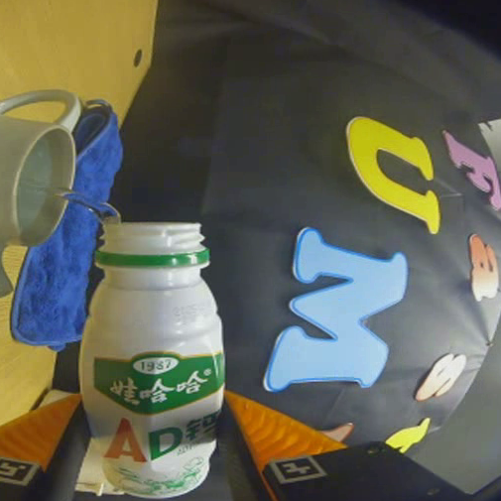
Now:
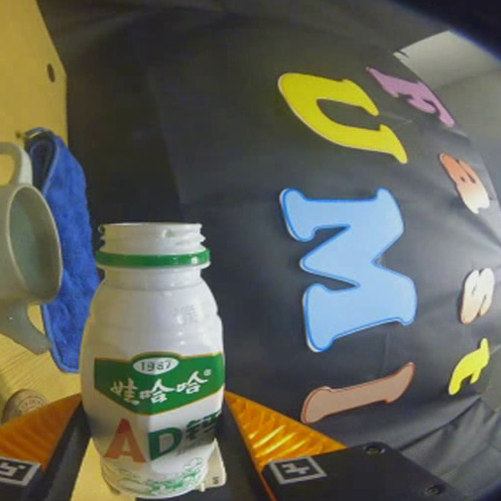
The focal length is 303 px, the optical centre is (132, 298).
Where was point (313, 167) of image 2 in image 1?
[343, 213]
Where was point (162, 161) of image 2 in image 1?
[199, 166]
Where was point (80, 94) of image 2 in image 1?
[151, 83]
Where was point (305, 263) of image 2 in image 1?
[294, 304]
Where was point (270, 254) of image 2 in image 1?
[265, 286]
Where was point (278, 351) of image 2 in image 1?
[236, 382]
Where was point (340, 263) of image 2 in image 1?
[328, 313]
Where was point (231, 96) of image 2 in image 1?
[291, 129]
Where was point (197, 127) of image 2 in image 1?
[246, 147]
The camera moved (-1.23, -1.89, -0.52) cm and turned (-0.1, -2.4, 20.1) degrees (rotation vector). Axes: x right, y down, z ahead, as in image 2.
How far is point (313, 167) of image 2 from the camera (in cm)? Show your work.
Same point in image 1: (343, 213)
Lens distortion: too large to triangulate
Depth: about 42.5 cm
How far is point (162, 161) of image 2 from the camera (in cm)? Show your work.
Same point in image 1: (199, 166)
Lens distortion: too large to triangulate
Depth: about 45.8 cm
